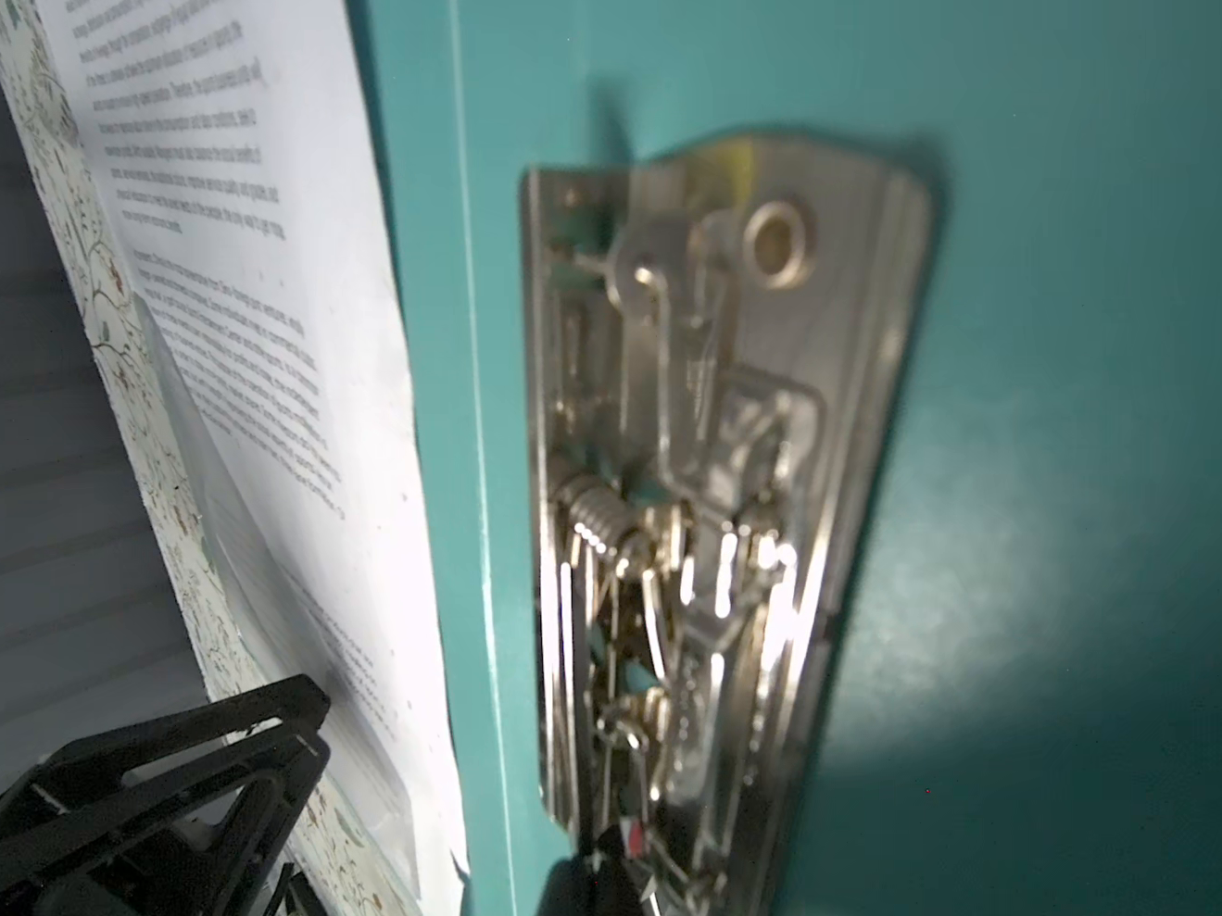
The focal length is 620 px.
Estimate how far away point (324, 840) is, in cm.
32.5
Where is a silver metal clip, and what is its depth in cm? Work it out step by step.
Position in the image: (692, 696)
Opposite edges: (576, 842), (745, 136)
Span in pixels = sqrt((745 - 576)^2 + (842 - 136)^2) = 726 px
Physical span ≈ 8.6 cm
Distance = focal length * physical span / span in pixels = 620 * 8.6 / 726 = 7.3 cm
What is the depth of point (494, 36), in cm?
6.2
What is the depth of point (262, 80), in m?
0.101
